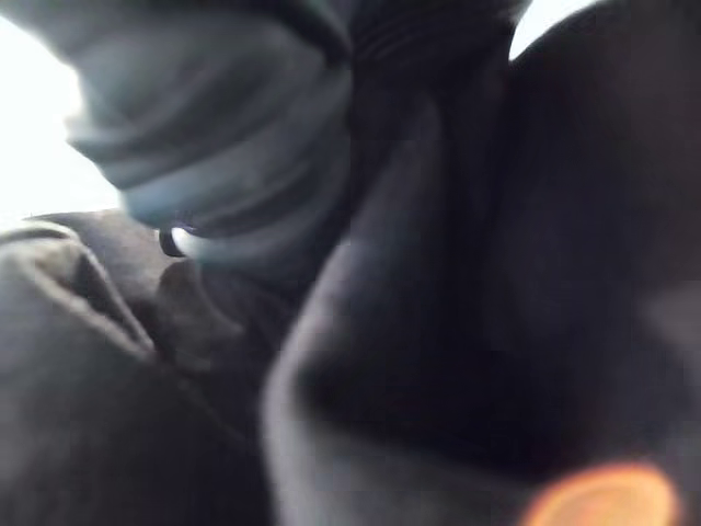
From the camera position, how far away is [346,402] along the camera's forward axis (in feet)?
0.129

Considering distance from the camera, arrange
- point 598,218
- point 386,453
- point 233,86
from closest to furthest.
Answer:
point 386,453 < point 233,86 < point 598,218

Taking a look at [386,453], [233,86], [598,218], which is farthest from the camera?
[598,218]

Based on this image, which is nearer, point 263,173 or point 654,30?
point 263,173

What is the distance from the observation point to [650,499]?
0.055 m

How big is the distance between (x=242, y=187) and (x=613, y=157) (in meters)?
0.094

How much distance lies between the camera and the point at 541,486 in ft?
0.127

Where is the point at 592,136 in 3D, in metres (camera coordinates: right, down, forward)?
(0.066, -0.036, 0.088)

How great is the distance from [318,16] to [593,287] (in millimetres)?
76

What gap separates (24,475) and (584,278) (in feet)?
0.396

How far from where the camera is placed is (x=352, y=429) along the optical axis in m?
0.039

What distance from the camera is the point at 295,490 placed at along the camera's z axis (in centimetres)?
6.5

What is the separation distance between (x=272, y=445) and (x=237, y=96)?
5.1 cm

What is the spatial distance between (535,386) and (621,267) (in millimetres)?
32

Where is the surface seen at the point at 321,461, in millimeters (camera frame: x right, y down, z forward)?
(-2, 34, 65)

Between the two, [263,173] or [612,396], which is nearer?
[263,173]

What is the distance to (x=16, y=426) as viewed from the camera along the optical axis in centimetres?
6.7

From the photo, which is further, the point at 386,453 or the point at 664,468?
the point at 664,468

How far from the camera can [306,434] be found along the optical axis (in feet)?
0.206

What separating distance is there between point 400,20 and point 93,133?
0.070 metres

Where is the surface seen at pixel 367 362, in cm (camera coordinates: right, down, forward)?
(0.4, 1.1, 4.4)

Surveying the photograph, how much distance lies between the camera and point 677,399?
6.7 centimetres

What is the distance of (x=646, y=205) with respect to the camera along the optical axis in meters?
0.063
